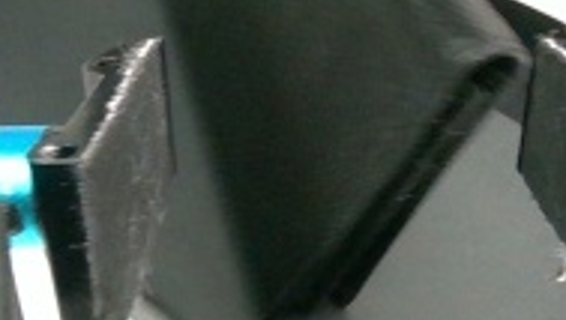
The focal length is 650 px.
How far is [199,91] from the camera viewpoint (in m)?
0.230

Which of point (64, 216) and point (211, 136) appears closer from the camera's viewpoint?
point (64, 216)

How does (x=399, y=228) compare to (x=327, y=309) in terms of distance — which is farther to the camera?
(x=327, y=309)

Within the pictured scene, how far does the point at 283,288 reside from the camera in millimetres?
174

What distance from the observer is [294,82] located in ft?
0.575

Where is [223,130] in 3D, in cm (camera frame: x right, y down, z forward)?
(-1.9, -1.0, 21.2)

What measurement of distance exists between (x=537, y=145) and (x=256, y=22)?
0.345 feet

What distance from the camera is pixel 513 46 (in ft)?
0.337

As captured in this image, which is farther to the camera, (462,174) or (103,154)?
(462,174)

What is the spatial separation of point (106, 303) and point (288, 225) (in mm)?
94

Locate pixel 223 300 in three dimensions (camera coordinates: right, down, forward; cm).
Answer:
(-1.6, 3.9, 18.3)

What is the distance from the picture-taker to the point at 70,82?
9.41 inches

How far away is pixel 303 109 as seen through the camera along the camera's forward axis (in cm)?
17.1

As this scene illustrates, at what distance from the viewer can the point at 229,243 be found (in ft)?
0.638

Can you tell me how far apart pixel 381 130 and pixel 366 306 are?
0.059 meters

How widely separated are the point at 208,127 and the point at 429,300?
0.092 m

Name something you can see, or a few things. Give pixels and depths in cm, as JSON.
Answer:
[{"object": "black rectangular pouch", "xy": [321, 49], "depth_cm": 16.4}]

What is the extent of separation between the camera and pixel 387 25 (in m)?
0.142
